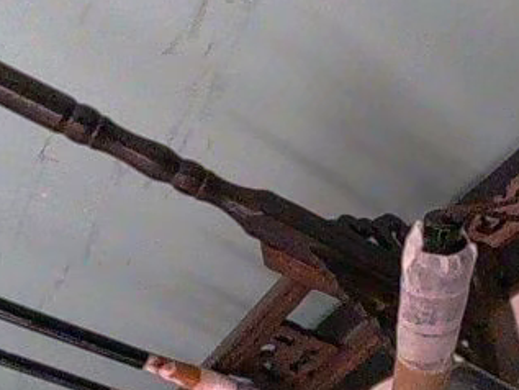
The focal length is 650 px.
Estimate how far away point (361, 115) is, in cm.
35.5
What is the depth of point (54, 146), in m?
0.377
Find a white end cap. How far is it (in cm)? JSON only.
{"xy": [436, 290], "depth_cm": 14.4}
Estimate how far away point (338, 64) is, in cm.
33.2
